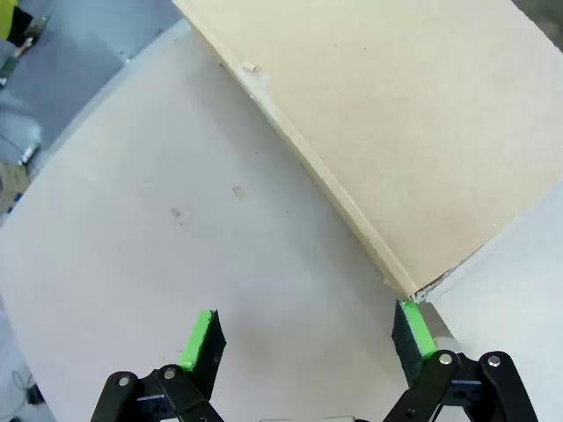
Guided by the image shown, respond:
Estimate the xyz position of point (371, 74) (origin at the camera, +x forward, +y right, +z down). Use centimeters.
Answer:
(12.7, 3.9, -6.2)

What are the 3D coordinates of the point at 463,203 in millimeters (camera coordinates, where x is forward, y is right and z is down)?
(113, 72, -5)

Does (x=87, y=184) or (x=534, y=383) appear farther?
(x=87, y=184)

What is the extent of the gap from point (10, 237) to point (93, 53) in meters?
1.592

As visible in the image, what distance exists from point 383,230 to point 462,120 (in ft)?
0.187

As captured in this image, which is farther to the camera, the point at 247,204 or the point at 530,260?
the point at 247,204

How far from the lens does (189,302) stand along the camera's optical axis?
0.253 m

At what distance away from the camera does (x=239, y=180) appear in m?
0.258

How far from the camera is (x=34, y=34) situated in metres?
1.524

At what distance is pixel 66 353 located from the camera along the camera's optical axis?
0.275 meters

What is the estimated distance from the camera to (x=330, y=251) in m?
0.237

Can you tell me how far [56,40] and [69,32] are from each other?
0.409ft

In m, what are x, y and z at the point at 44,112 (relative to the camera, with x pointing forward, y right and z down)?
(1.430, -1.381, -0.599)

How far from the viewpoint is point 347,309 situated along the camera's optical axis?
229mm

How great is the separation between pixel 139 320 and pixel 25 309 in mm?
195

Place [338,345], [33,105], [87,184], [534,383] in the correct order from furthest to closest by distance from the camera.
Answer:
[33,105]
[87,184]
[338,345]
[534,383]

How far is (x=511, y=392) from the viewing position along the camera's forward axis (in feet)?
0.220

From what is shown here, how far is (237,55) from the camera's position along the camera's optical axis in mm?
157

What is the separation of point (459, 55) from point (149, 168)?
261 millimetres

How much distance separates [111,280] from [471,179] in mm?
297

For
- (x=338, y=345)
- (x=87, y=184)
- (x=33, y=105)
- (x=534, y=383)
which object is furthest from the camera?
(x=33, y=105)

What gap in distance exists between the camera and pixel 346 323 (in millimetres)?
227

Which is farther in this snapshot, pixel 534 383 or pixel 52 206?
pixel 52 206
